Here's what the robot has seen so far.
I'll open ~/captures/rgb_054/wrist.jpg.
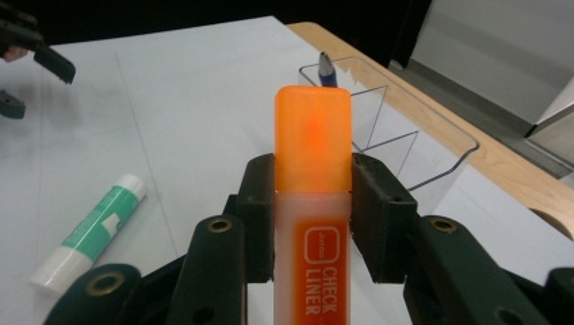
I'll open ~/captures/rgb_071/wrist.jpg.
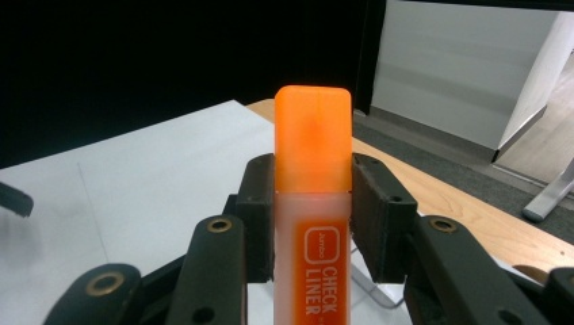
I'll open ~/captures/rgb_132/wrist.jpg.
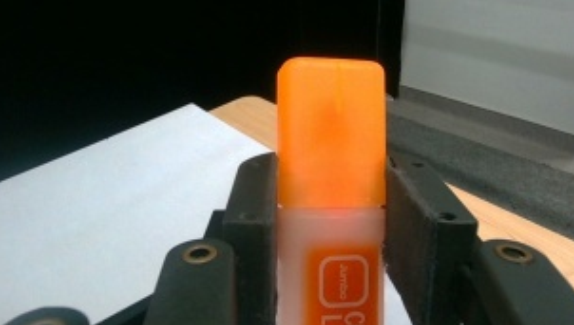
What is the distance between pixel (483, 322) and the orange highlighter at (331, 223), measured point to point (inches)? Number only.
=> 1.4
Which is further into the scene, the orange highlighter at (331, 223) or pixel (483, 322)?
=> orange highlighter at (331, 223)
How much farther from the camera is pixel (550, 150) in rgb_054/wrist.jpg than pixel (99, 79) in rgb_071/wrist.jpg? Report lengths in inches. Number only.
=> 17.9
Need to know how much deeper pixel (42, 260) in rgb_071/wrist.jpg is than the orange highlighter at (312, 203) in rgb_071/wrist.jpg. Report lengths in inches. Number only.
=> 8.0
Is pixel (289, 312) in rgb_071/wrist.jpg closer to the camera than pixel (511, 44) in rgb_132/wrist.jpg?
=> yes
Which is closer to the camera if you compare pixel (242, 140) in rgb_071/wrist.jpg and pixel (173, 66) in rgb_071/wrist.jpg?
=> pixel (242, 140) in rgb_071/wrist.jpg
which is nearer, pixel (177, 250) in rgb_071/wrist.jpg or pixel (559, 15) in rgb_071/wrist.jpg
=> pixel (177, 250) in rgb_071/wrist.jpg
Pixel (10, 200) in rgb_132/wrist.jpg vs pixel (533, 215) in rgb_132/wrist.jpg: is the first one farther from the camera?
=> no
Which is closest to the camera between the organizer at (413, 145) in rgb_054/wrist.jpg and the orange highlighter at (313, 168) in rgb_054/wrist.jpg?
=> orange highlighter
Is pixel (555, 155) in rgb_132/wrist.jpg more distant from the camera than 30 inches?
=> yes
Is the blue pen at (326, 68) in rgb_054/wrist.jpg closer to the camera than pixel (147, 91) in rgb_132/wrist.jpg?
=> yes
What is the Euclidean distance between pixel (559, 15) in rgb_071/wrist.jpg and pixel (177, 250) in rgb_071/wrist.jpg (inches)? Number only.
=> 59.5
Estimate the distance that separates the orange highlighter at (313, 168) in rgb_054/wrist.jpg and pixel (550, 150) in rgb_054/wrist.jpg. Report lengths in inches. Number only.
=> 66.9
